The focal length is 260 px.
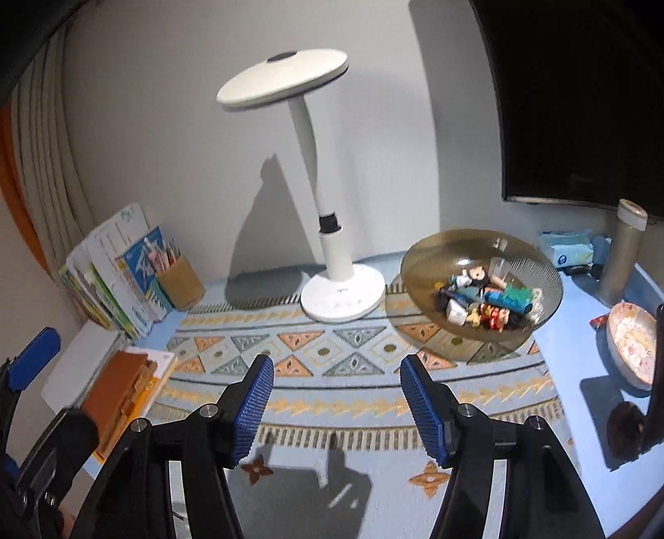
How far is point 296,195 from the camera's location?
474 millimetres

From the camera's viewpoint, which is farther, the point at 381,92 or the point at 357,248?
the point at 357,248

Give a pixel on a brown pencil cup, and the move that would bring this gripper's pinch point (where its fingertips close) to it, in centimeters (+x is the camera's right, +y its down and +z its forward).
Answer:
(180, 282), offset (-37.2, -6.4, 40.5)

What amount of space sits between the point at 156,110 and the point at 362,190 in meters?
0.510

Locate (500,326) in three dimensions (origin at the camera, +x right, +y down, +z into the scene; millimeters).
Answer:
(241, 48, 315)

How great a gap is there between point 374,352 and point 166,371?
380mm

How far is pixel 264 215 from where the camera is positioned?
507 mm

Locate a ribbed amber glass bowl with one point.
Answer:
(431, 253)

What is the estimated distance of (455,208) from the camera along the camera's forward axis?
44.3 centimetres

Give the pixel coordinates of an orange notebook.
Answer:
[120, 393]

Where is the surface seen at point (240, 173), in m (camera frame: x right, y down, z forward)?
(-0.191, -0.244, 0.451)

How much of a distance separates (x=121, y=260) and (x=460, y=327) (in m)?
0.671

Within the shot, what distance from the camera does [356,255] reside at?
0.539 metres

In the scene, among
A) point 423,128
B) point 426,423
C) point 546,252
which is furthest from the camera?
point 546,252

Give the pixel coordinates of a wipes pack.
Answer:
(566, 248)

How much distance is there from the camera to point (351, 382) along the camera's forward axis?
0.328 m

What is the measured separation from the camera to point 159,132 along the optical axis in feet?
1.279

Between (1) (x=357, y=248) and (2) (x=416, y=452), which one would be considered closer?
(2) (x=416, y=452)

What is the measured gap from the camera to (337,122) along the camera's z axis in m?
0.375

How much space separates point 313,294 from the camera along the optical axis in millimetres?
474

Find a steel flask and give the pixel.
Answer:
(623,257)

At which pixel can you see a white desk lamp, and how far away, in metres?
(332,265), 0.469 metres

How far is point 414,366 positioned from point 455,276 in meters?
0.356
